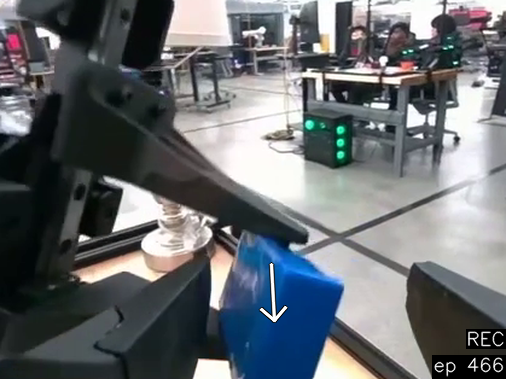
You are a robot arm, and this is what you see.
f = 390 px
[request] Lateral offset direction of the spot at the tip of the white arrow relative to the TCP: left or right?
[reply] left
